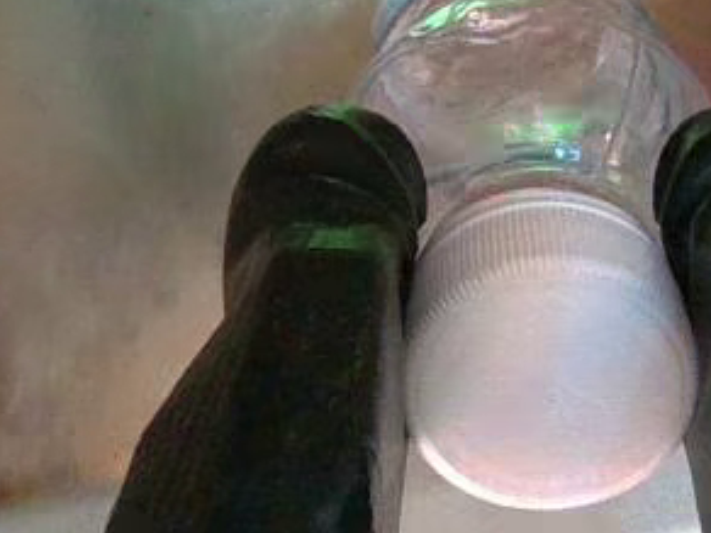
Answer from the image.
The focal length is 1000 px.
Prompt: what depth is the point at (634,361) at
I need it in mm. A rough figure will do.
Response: About 84 mm

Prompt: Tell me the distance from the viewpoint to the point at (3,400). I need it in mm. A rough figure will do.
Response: About 163 mm

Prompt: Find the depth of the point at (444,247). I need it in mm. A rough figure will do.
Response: About 91 mm

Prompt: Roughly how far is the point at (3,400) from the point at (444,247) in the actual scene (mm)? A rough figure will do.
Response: About 98 mm

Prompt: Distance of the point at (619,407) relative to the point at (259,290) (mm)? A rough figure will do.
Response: About 32 mm

